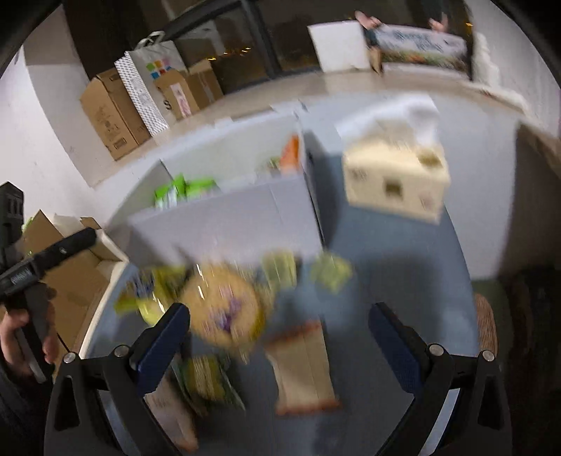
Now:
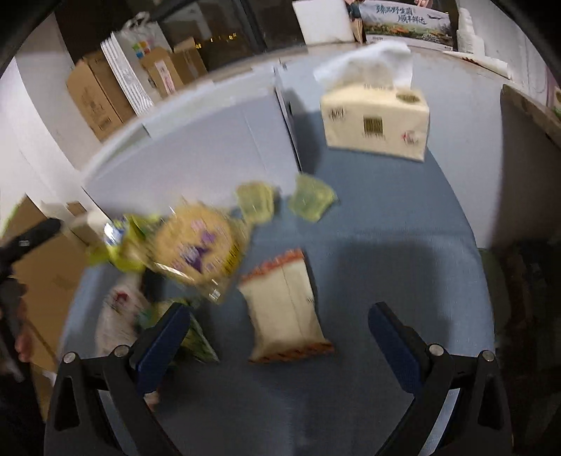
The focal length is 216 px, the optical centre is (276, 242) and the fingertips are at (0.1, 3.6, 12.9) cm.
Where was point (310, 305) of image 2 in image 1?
[325, 371]
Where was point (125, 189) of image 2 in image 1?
[150, 241]
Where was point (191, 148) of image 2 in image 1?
[218, 216]
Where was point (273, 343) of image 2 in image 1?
[294, 400]
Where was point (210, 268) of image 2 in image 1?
[239, 334]
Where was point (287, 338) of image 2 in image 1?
[305, 396]
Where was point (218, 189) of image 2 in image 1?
[243, 249]
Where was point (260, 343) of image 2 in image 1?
[283, 399]
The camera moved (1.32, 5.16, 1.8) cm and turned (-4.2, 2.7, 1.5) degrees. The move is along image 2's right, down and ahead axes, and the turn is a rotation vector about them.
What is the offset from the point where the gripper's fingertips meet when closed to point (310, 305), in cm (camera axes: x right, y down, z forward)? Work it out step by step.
Same point in image 1: (325, 371)
Lens distortion: too large to triangulate
Depth by eye ≈ 14.6 cm
Right of the camera ≈ 2.4 cm
Down from the camera ≈ 4.4 cm
From the fingertips = (right, down, depth) - fingertips = (2.4, 4.4, 14.6) - (0.1, 3.6, 12.9) = (2.3, 0.8, 1.7) cm
Between the fingers? maybe
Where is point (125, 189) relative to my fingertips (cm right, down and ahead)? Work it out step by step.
Same point in image 1: (150, 241)
Lens distortion: too large to triangulate
Depth by eye ≈ 21.3 cm
Right of the camera ≈ -18.6 cm
Down from the camera ≈ -6.5 cm
From the fingertips = (right, down, depth) - fingertips = (-18.6, -6.5, 21.3) - (0.1, 3.6, 12.9) = (-18.7, -10.1, 8.4) cm
Between the fingers? no
